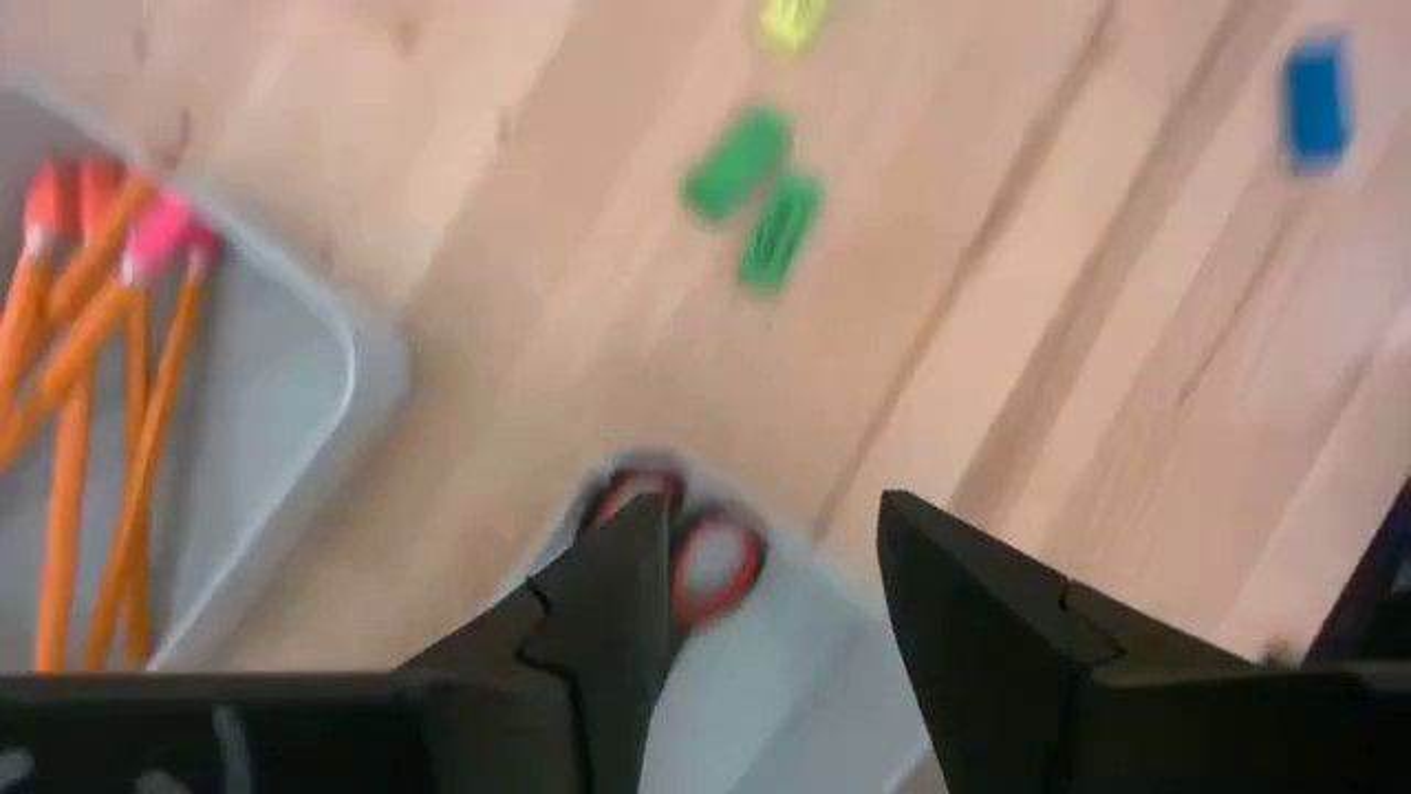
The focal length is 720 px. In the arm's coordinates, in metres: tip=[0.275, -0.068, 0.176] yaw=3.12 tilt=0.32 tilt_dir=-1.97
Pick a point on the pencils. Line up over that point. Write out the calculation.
Pencils: at (89, 353)
Going straight down, the gripper lands at: (682, 429)
Gap right in the image: about -0.202 m
Gap up in the image: about 0.031 m
Image right, in the arm's axes = (cos(yaw), sin(yaw)) = (cos(3.12), sin(3.12)) = (-1.000, 0.022)
Image up, in the arm's axes = (-sin(yaw), cos(yaw)) = (-0.022, -1.000)
Move = gap right * image right + gap up * image up = -0.202 * (-1.000, 0.022) + 0.031 * (-0.022, -1.000) = (0.201, -0.035) m
Goal = tip + move = (0.275, -0.068) + (0.201, -0.035) = (0.476, -0.103) m
Distance to move = sqrt(0.201^2 + (-0.035)^2) = 0.204 m
Already lined up (within 0.02 m)? 0.204 >= 0.02, so no
